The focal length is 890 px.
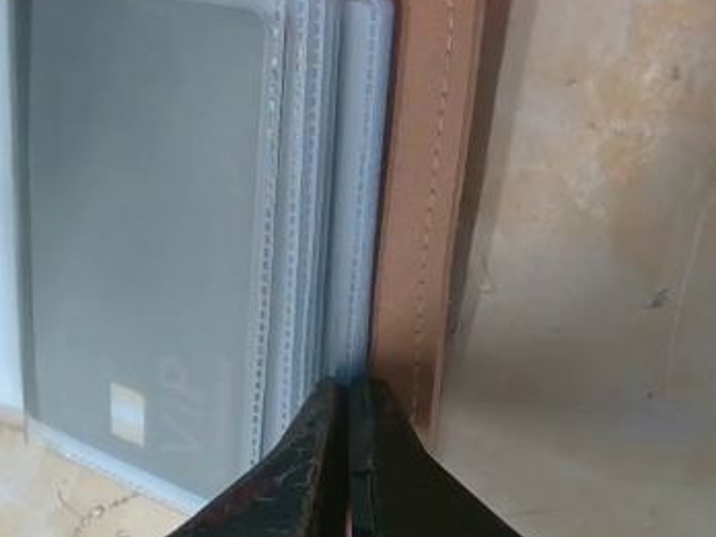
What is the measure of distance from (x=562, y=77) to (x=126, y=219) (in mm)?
79

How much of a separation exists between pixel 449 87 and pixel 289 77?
25 millimetres

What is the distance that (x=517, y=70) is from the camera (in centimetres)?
13.2

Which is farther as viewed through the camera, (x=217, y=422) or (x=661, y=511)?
(x=217, y=422)

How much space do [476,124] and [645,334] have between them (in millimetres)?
40

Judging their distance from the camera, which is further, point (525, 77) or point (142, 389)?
point (142, 389)

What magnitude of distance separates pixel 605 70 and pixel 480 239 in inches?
1.26

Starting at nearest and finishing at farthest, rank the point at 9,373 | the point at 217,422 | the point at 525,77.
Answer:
1. the point at 525,77
2. the point at 217,422
3. the point at 9,373

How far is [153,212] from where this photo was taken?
15.6 centimetres

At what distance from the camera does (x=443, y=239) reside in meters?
0.140

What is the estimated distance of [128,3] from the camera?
5.87 inches

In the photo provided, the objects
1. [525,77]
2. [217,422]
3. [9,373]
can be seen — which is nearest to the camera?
[525,77]

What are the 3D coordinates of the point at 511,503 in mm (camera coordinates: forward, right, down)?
(148, 26, 39)

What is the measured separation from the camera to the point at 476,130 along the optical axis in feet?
0.448

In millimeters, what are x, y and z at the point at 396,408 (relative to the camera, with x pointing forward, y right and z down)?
(126, 6, 20)

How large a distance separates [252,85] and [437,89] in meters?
0.030

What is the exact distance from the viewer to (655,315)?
0.130 m

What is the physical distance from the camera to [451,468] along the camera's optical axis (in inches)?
5.98

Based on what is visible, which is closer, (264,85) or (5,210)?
(264,85)

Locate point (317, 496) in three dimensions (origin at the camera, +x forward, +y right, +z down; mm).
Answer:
(94, -4, 24)

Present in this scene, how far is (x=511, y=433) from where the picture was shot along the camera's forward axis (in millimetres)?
145

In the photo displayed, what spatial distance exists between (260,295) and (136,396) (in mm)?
36

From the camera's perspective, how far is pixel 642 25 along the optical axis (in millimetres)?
122
